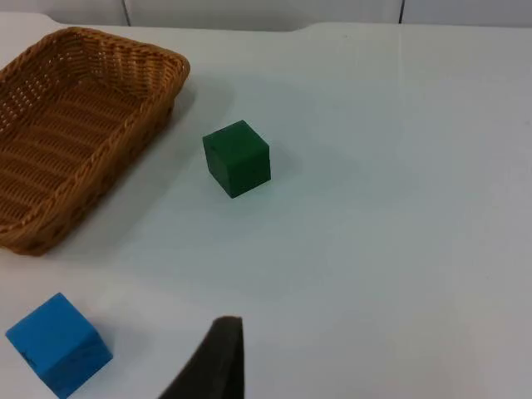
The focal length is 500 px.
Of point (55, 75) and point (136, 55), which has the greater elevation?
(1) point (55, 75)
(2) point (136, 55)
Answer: (2) point (136, 55)
